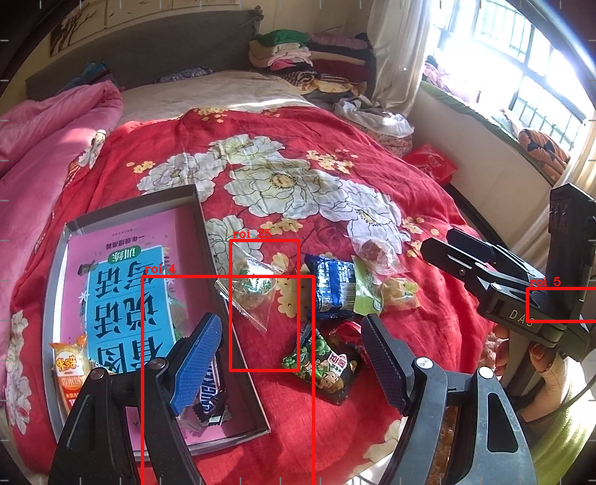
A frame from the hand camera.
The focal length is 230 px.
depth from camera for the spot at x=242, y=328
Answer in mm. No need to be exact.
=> About 213 mm.
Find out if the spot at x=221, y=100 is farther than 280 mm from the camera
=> Yep.
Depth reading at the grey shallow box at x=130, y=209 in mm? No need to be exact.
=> About 262 mm.
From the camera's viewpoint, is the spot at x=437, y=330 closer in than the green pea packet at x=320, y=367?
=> Nope.
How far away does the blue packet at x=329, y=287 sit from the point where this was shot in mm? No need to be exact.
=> About 227 mm.
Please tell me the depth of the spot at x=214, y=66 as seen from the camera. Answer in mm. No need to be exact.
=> About 1287 mm.
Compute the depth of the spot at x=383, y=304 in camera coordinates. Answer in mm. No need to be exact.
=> About 234 mm.
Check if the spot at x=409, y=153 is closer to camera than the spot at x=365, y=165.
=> Nope.
